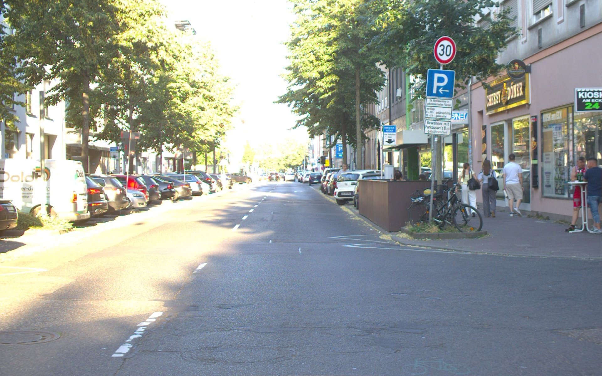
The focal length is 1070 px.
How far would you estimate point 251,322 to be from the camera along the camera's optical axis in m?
10.9

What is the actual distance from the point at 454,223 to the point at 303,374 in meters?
15.7

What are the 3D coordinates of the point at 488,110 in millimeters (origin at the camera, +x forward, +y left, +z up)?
(37818, -6673, 2571)

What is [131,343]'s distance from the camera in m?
9.47

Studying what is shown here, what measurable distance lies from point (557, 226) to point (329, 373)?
19439mm

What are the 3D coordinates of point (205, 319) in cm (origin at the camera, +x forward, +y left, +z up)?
(1121, 98, -141)

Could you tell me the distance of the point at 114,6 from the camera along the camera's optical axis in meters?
28.6

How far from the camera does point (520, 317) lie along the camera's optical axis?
11360 mm

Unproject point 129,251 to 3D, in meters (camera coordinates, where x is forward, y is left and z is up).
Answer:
(21.59, 3.41, -1.35)

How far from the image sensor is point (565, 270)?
55.1 ft

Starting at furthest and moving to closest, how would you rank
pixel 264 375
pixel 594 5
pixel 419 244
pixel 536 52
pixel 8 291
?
pixel 536 52
pixel 594 5
pixel 419 244
pixel 8 291
pixel 264 375

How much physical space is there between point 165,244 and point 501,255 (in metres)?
7.42

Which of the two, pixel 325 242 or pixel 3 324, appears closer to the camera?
pixel 3 324

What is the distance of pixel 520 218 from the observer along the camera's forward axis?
1195 inches

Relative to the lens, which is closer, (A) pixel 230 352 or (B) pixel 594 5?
(A) pixel 230 352

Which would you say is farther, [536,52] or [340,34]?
[340,34]

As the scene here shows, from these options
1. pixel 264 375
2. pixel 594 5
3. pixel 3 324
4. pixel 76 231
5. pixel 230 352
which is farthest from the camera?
pixel 76 231

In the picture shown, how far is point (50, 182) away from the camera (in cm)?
2889

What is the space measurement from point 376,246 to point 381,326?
1146 centimetres

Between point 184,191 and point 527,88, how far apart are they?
104 ft

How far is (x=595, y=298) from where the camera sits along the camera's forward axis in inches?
514

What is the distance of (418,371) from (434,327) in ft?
7.81

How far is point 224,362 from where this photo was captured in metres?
8.61
